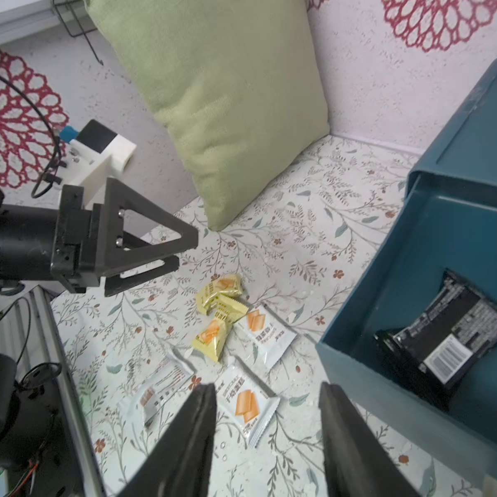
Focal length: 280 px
Q: Left/right offset of the black packet @ (431, 351) with respect to the end effector? Use centimeters.
A: Right by 10.1 cm
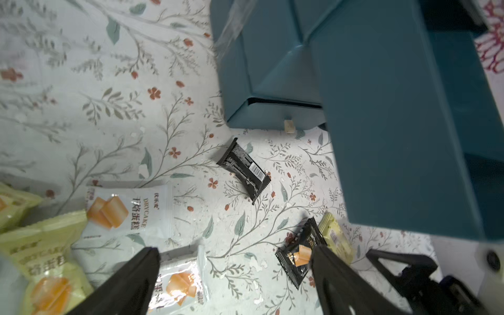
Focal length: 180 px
Q: Left/right offset of the yellow foil packet @ (338, 243) with respect to the end effector? Use centimeters.
A: Right by 16.8 cm
